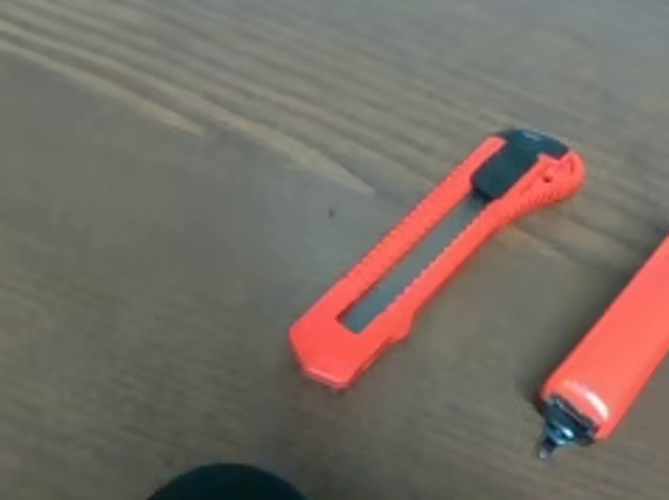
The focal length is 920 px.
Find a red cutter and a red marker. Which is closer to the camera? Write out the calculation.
Red cutter: pixel (521, 169), depth ~ 32.6 cm
Red marker: pixel (602, 375), depth ~ 25.6 cm
Comparison: 25.6 < 32.6
Closer to the camera: red marker
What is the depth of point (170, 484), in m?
0.21
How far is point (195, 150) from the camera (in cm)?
31.0
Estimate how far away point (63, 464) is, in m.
0.23
